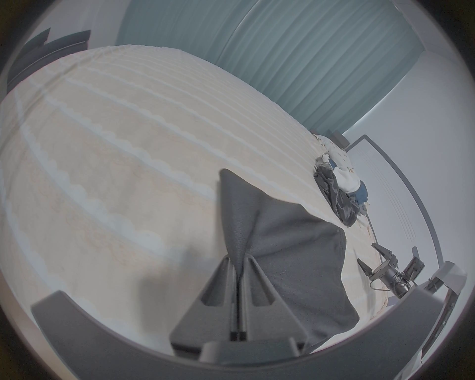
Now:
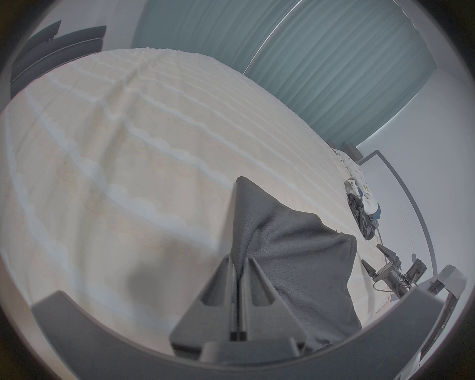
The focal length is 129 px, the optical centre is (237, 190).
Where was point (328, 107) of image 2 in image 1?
[307, 93]
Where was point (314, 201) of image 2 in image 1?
[196, 138]
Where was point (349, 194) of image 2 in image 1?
[317, 167]
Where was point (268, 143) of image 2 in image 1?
[157, 91]
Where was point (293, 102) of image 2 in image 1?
[269, 88]
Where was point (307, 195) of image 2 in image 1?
[183, 130]
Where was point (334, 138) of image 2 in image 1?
[317, 126]
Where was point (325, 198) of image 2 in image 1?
[241, 146]
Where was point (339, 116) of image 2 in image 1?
[320, 101]
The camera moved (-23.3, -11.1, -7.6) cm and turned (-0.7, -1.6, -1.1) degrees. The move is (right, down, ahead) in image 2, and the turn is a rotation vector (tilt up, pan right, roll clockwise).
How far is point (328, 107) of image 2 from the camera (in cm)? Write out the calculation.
In image 1: (307, 93)
Lens distortion: too large to triangulate
Estimated depth ≈ 113.1 cm
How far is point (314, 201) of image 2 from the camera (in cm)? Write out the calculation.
In image 1: (196, 138)
Lens distortion: too large to triangulate
Estimated depth ≈ 26.7 cm
